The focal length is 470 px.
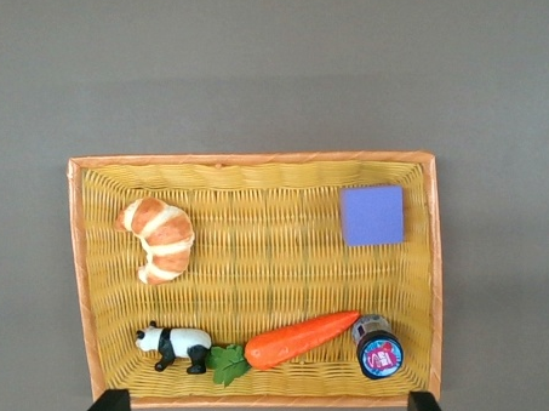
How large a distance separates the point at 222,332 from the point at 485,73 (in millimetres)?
444

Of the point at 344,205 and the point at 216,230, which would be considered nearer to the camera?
the point at 344,205

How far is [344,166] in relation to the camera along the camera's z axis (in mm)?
514

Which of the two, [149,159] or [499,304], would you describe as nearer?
[149,159]

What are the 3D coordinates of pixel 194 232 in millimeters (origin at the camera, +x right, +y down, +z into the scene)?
(-96, 33, 573)

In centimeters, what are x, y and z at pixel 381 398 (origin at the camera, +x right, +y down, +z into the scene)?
(12.0, 21.7, 50.8)

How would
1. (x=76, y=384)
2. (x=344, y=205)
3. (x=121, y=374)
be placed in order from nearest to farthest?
1. (x=344, y=205)
2. (x=121, y=374)
3. (x=76, y=384)

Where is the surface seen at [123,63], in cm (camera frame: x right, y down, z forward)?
(-17.8, -16.6, 57.7)

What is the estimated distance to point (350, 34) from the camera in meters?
0.560

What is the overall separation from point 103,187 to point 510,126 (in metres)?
0.483

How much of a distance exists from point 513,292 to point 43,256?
0.585 meters

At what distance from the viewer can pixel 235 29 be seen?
0.568 m

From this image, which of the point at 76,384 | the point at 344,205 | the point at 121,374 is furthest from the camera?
the point at 76,384

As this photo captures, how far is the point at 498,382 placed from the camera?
1.852ft

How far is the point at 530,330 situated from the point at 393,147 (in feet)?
0.942

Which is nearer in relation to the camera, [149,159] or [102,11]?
[149,159]

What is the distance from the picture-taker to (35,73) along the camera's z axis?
58.3cm

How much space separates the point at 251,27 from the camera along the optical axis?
1.859ft

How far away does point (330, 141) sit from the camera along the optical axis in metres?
0.566

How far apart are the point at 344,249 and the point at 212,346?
0.202 meters

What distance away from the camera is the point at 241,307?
57.4cm

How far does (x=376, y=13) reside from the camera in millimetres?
558

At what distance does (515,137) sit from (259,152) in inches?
12.07
